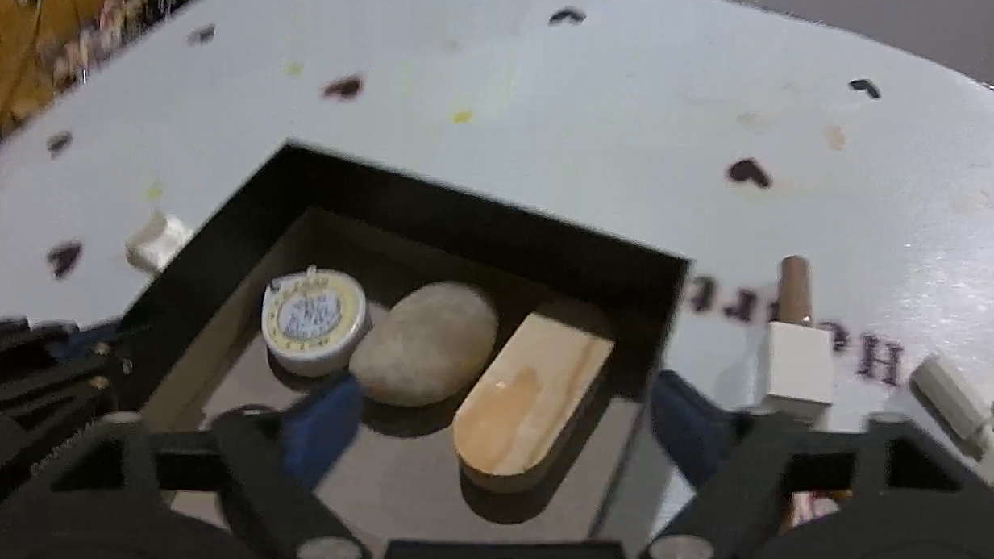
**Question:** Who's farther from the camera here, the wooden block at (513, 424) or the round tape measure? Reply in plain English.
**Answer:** The round tape measure, it's more distant.

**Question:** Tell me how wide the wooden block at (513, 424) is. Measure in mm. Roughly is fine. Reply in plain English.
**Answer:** Probably around 41 millimetres.

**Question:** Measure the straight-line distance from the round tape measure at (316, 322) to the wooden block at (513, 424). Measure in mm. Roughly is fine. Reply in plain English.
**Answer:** approx 104 millimetres

